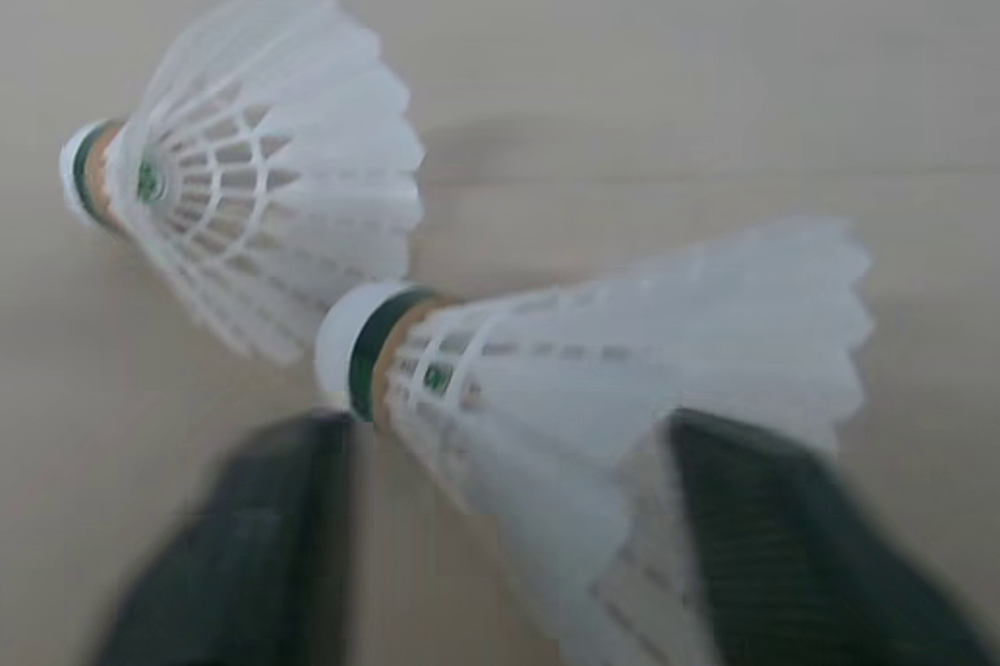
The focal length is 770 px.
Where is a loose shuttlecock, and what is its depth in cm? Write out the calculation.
Position in the image: (252, 167)
Edges: (162, 276), (388, 67)
Apparent span = √((388 − 162)² + (276 − 67)²) = 308 px
Real span ≈ 6.4 cm
Distance from the camera = focal length × real span ÷ apparent span = 770 × 6.4 ÷ 308 = 16.0 cm
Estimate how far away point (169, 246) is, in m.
0.151
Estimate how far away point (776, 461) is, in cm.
7.6
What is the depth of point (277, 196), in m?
0.161
